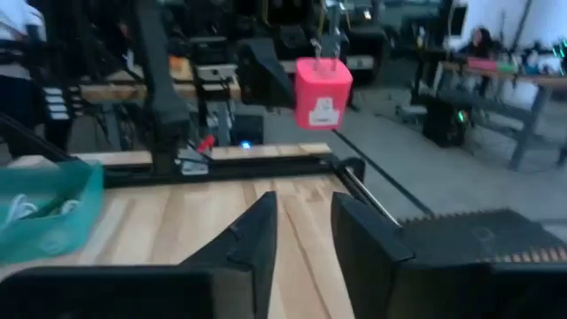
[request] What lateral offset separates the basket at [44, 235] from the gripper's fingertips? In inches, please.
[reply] Approximately 12.9 inches to the left.
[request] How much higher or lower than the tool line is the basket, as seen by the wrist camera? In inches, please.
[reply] A correction of 6.9 inches down.
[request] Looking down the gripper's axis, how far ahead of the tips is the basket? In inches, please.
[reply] Approx. 8.7 inches.
